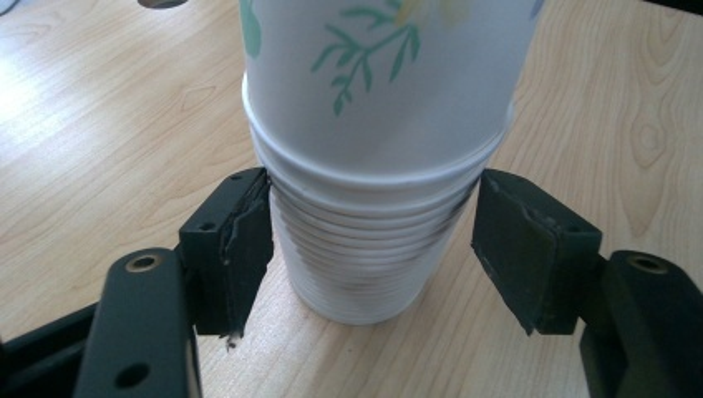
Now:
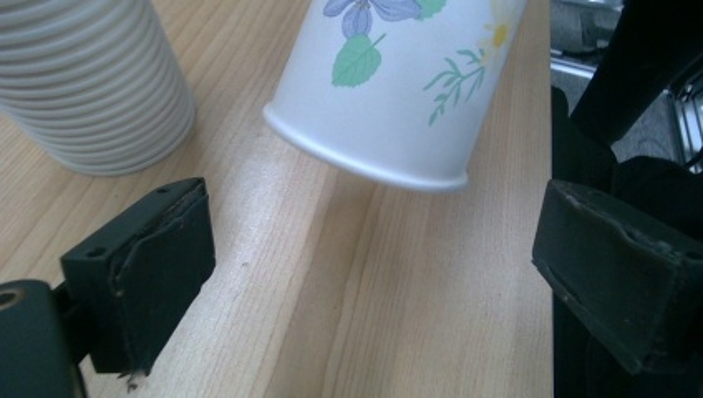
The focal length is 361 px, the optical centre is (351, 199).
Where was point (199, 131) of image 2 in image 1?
[432, 287]
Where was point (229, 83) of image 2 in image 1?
[461, 233]
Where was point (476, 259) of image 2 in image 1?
out of view
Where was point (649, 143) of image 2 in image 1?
out of view
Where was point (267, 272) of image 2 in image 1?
out of view
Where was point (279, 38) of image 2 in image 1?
hidden
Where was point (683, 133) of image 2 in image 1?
out of view
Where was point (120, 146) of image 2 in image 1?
[377, 310]
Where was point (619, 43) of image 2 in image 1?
out of view
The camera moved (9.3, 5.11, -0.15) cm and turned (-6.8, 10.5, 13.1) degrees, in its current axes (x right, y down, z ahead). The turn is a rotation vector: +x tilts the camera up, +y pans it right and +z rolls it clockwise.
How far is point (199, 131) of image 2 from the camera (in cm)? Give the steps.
Same point in image 1: (432, 287)
Lens distortion: small
With the camera's turn undone = (432, 287) rotated by (6.8, -10.5, -13.1) degrees = (376, 229)
Parallax in x = 376 − 199 = 177 px
Pixels from centre = 376 − 351 = 25 px
Depth = (focal length × move right − pixels from centre × move ahead) / parallax = (361 × 9.3 − 25 × (-0.15)) / 177 = (3357.3 − (-3.75)) / 177 = 3361.05 / 177 = 19.0 cm
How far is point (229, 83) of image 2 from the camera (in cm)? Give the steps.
Same point in image 1: (461, 233)
Lens distortion: small
With the camera's turn undone = (461, 233) rotated by (6.8, -10.5, -13.1) degrees = (392, 172)
Parallax in x = 392 − 229 = 163 px
Pixels from centre = 392 − 351 = 41 px
Depth = (focal length × move right − pixels from centre × move ahead) / parallax = (361 × 9.3 − 41 × (-0.15)) / 163 = (3357.3 − (-6.15)) / 163 = 3363.45 / 163 = 20.6 cm
